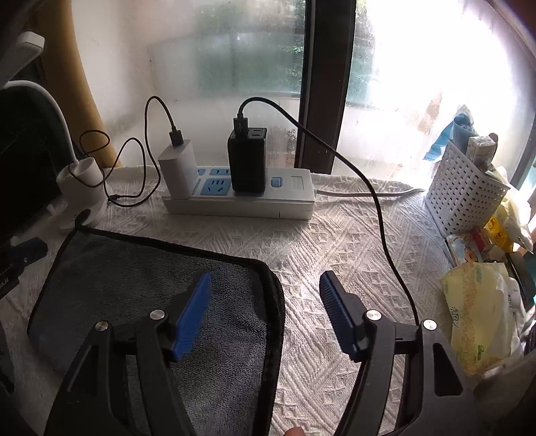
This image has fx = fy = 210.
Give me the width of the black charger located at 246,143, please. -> roughly 0.038 m
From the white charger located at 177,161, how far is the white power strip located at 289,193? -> roughly 0.129 m
